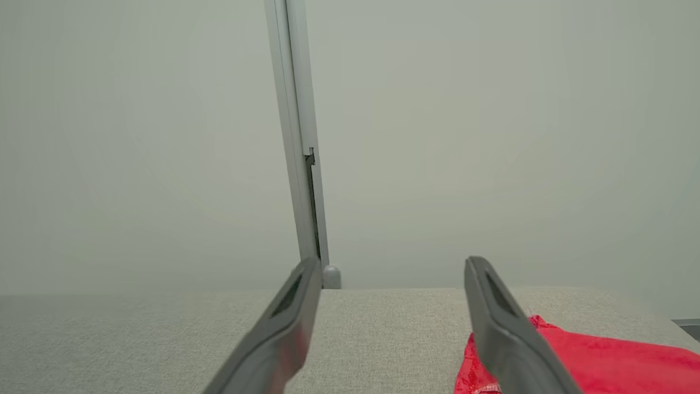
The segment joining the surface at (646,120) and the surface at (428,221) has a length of 470 millimetres.
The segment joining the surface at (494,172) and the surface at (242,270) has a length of 603 millimetres.
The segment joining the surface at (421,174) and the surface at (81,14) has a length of 696 millimetres.
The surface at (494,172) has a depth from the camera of 706 millimetres.
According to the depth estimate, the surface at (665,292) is 738 millimetres from the camera.
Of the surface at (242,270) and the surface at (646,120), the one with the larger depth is the surface at (242,270).
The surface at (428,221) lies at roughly 751 millimetres from the camera.
